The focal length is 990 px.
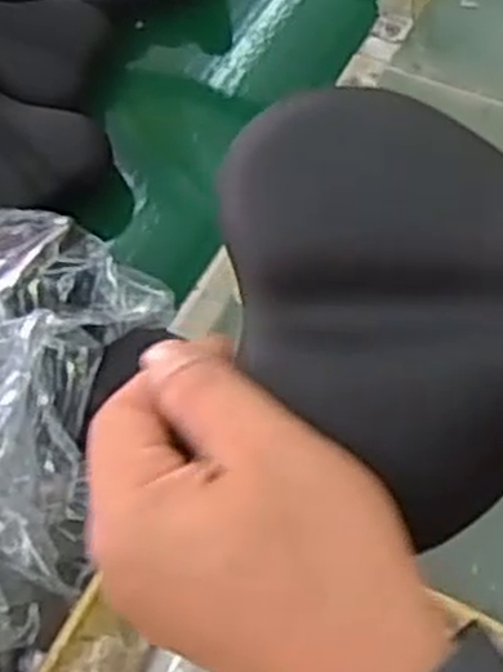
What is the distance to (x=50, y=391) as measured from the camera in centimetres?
74.0

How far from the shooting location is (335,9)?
1.18 m

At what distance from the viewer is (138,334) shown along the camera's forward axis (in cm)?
86.7

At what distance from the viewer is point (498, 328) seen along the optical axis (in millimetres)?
318

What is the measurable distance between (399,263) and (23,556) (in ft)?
1.40

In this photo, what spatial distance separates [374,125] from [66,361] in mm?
445

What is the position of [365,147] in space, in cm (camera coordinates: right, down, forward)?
(4.1, -6.7, 34.7)

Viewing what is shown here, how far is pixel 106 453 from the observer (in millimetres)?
320

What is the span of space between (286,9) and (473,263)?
3.052 feet

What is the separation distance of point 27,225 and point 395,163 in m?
0.63

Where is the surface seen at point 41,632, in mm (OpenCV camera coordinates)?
(-123, 176, 638)

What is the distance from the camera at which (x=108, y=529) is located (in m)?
0.30

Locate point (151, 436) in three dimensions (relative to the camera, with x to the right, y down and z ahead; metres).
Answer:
(-0.030, 0.030, 0.319)

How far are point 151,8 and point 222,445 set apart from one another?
971 mm

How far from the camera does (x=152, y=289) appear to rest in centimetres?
88.1

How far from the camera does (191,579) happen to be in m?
0.29

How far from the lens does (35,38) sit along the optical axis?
1.07m
